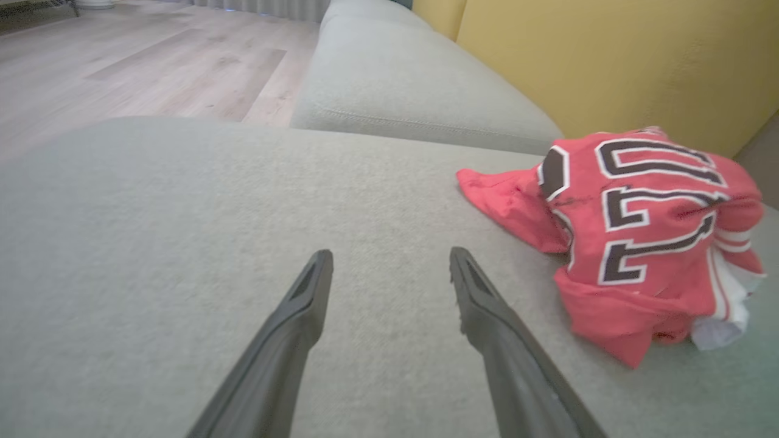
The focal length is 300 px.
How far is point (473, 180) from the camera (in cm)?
26.7
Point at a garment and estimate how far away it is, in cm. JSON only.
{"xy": [638, 238], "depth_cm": 14.5}
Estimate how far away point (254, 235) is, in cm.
19.6
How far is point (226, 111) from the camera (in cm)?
117.3
